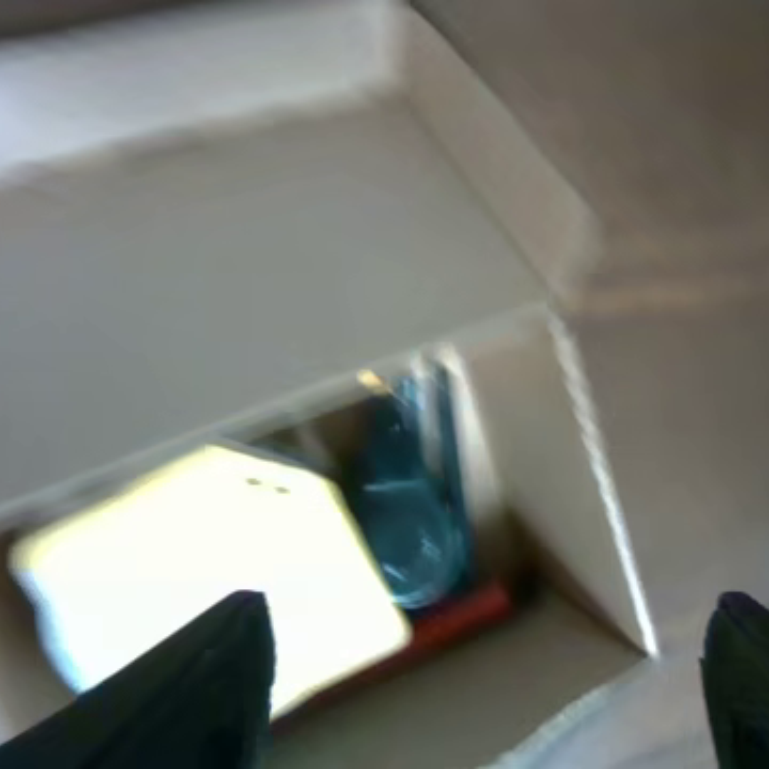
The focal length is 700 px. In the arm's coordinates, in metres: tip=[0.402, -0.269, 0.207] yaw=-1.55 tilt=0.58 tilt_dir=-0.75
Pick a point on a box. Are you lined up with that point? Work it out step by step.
Box: pixel (105, 291)
Going straight down, the gripper lands at: (310, 478)
Error right in the picture ≈ -0.055 m
Error up in the picture ≈ 0.056 m
Picture right, in the arm's axes = (cos(yaw), sin(yaw)) = (cos(-1.55), sin(-1.55)) = (0.021, -1.000)
Picture up, in the arm's axes = (-sin(yaw), cos(yaw)) = (1.000, 0.021)
Move = error right × picture right + error up × picture up = -0.055 × (0.021, -1.000) + 0.056 × (1.000, 0.021) = (0.055, 0.056) m
Target = tip + move = (0.402, -0.269) + (0.055, 0.056) = (0.457, -0.213) m
Distance to move = √(0.055² + 0.056²) = 0.078 m
Lined up (within 0.02 m)? 0.078 ≥ 0.02, so no
